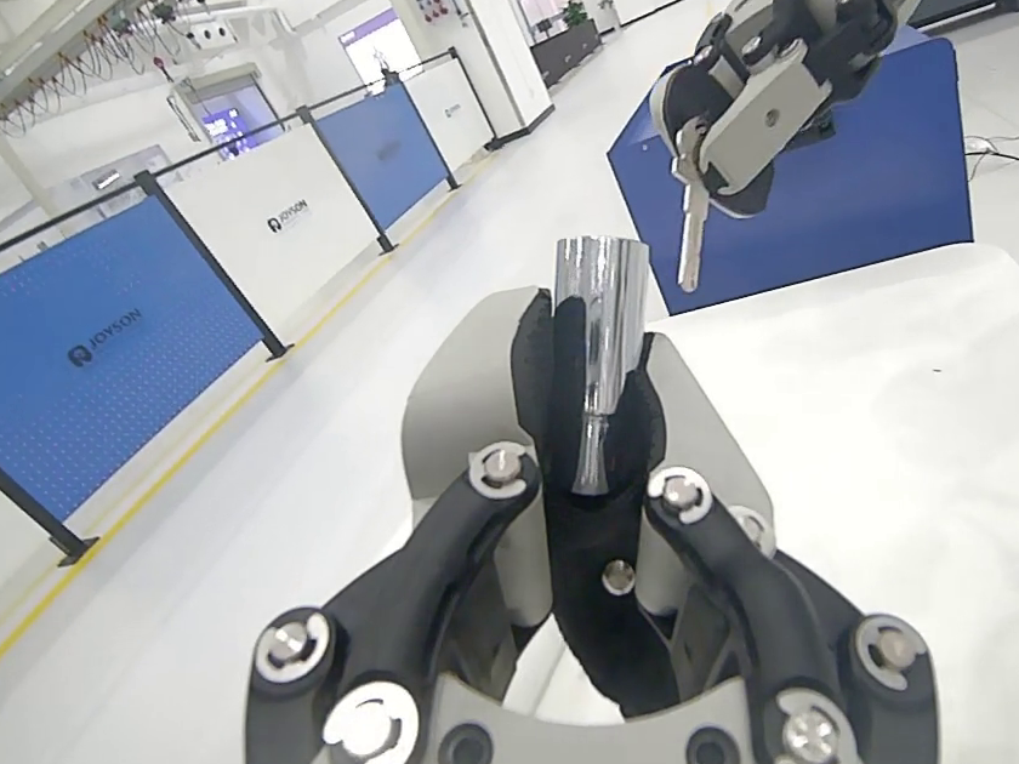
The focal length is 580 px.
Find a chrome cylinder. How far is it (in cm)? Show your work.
Pixel: (598, 338)
Edges: (585, 494), (604, 235)
Apparent size = sqrt((604 - 585)^2 + (494 - 235)^2) = 260 px
Actual size: about 4.9 cm
Distance = focal length * actual size / apparent size = 580 * 4.9 / 260 = 10.9 cm
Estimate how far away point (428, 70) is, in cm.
557.1
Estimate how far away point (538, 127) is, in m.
6.625
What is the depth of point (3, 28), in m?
4.714
